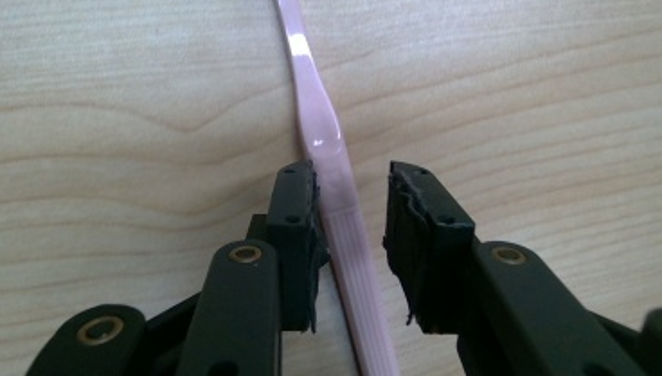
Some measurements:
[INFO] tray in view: False.
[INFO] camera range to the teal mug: Not in frame.
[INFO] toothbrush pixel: (328, 152)
